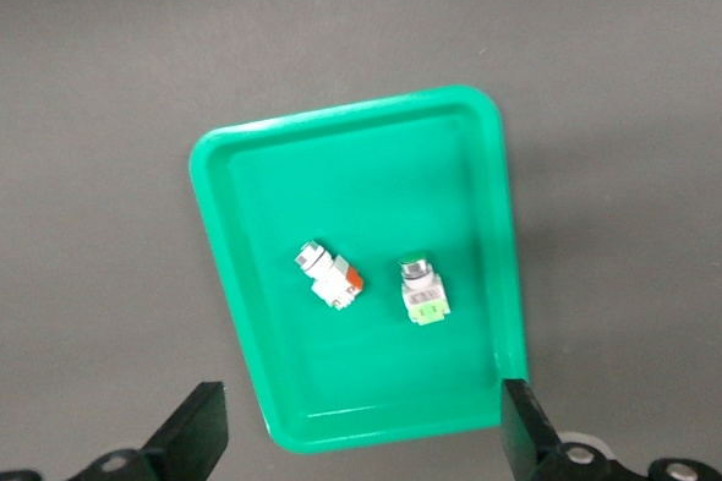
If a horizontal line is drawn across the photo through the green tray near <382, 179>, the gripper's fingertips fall below it.
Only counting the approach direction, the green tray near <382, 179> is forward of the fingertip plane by 274 mm.
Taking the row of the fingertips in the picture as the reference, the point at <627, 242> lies above it.
